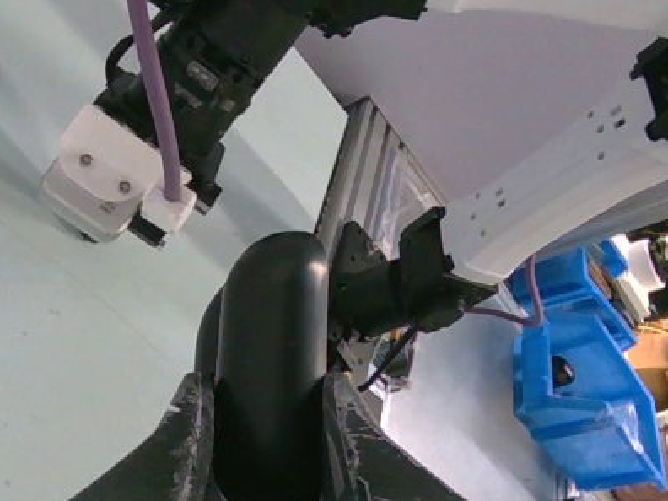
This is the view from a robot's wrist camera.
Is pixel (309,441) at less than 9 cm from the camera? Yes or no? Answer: No
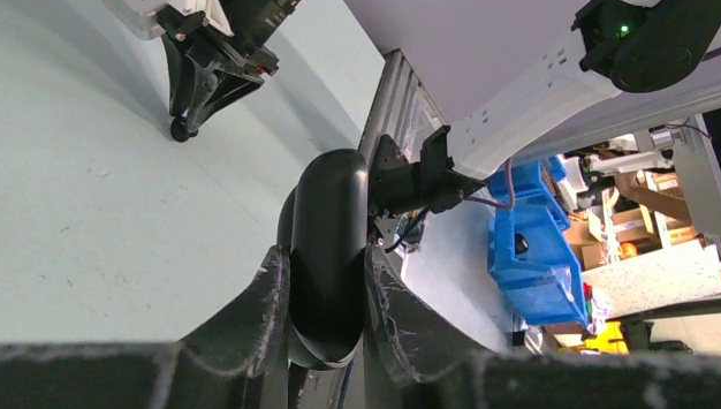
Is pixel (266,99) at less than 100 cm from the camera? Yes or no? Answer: Yes
